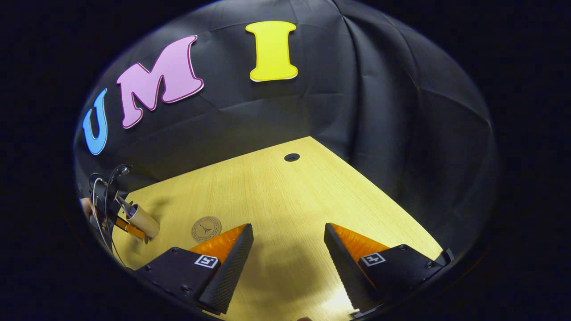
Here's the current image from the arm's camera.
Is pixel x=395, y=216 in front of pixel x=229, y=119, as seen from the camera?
Yep.
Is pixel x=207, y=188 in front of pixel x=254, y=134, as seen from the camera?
Yep.
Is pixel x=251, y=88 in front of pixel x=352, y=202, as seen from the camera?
Nope.
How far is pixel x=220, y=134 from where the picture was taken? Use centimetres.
48.6
